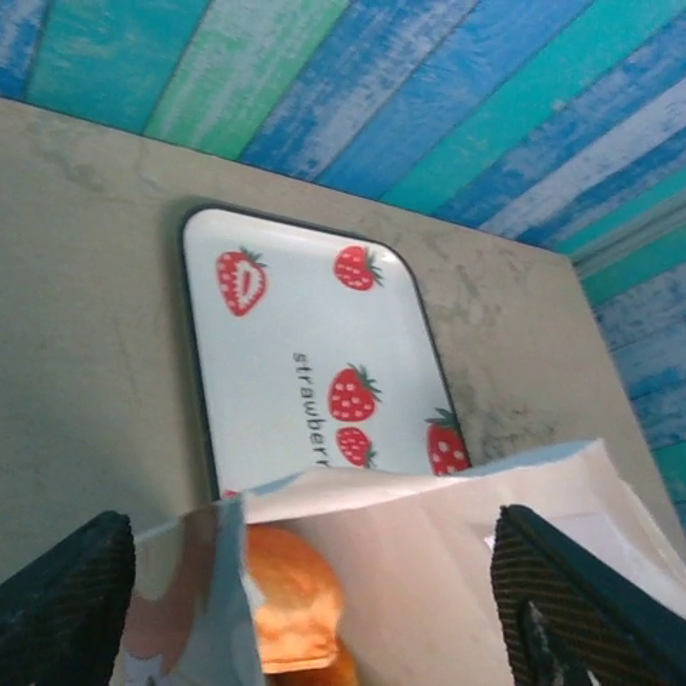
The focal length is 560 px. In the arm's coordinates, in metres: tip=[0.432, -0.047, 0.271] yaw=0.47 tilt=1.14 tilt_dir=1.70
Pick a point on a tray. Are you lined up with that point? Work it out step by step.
Tray: pixel (279, 343)
Going straight down, the gripper lands at: (19, 635)
Gap right in the picture ≈ 0.141 m
Gap up in the picture ≈ 0.216 m
Picture right, in the arm's axes = (cos(yaw), sin(yaw)) = (cos(0.47), sin(0.47)) = (0.892, 0.453)
Picture up, in the arm's axes = (-sin(yaw), cos(yaw)) = (-0.453, 0.892)
Move = gap right × picture right + gap up × picture up = 0.141 × (0.892, 0.453) + 0.216 × (-0.453, 0.892) = (0.028, 0.257) m
Target = tip + move = (0.432, -0.047) + (0.028, 0.257) = (0.460, 0.210) m
Length of the move = √(0.028² + 0.257²) = 0.259 m
Lined up (within 0.02 m)? 0.259 ≥ 0.02, so no
